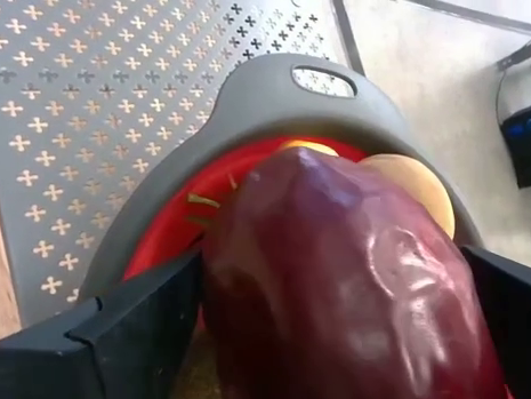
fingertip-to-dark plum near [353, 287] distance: 3.7 cm
